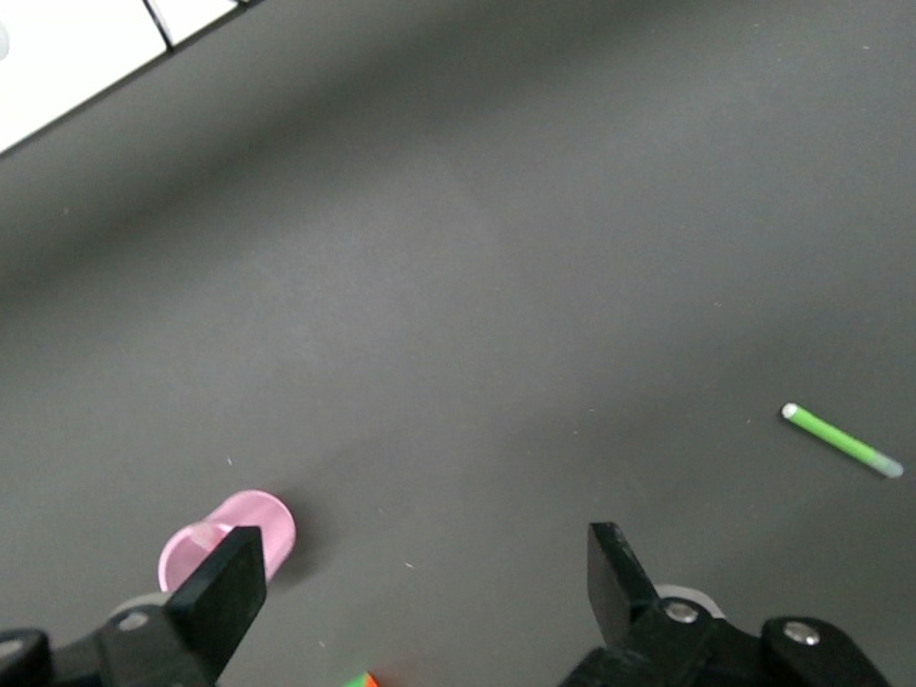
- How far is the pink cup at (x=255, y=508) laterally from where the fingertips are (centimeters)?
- About 18.3 cm to the left.
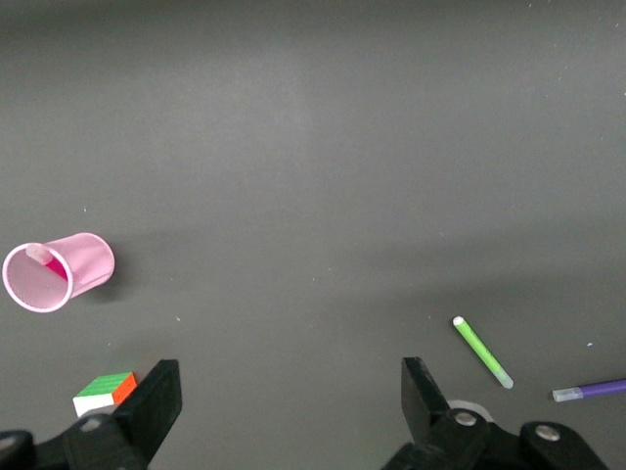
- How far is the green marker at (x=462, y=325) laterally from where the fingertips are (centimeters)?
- About 21.3 cm to the right.
